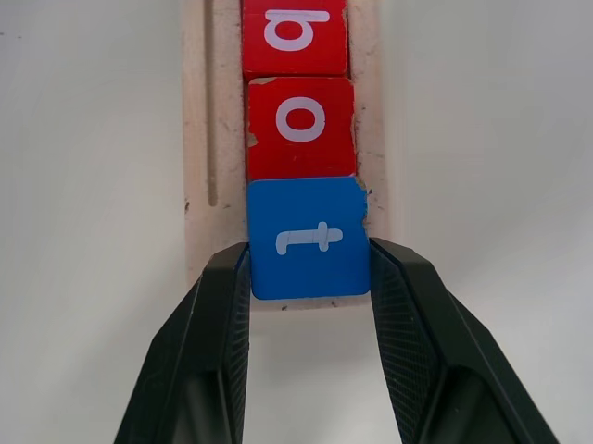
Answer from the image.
Report the depth value at pixel [311, 193].
Pixel [311, 193] sits about 3.7 in away.
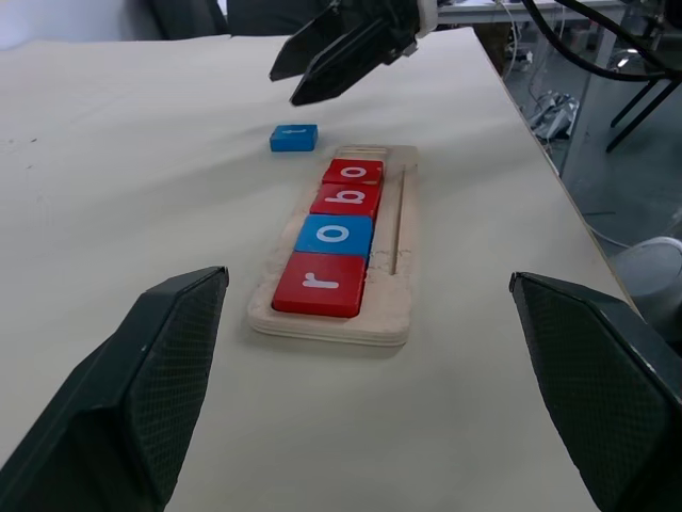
Report the depth value at pixel [216, 494].
Pixel [216, 494] sits about 3.6 in away.
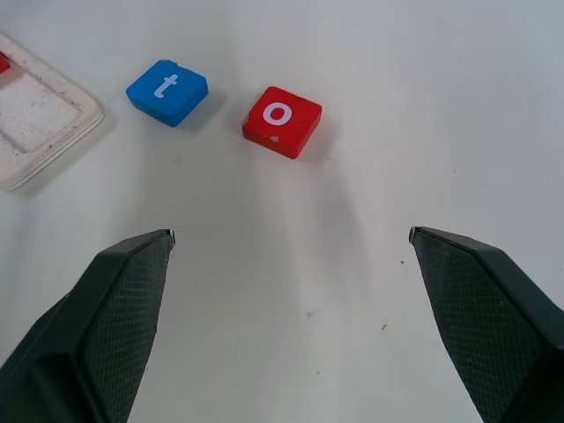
Report the depth value at pixel [241, 219].
Pixel [241, 219] sits about 6.4 in away.
